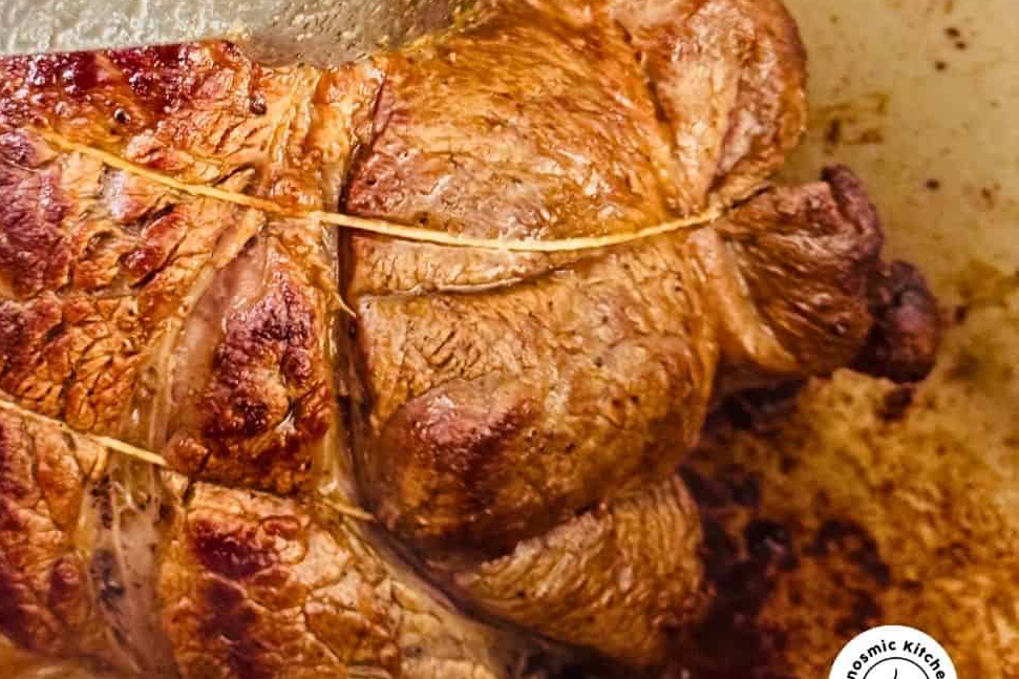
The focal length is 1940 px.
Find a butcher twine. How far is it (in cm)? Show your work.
Pixel: (387, 226)
Endpoints: (39, 135), (715, 220)
Size in the image = √((715 − 39)² + (220 − 135)²) = 681 px
Real size ≈ 11.5 cm
Depth = focal length × real size ÷ size in the image = 1940 × 11.5 ÷ 681 = 32.8 cm
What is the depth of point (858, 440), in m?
0.434
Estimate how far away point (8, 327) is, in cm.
32.2
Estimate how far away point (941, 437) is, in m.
0.431
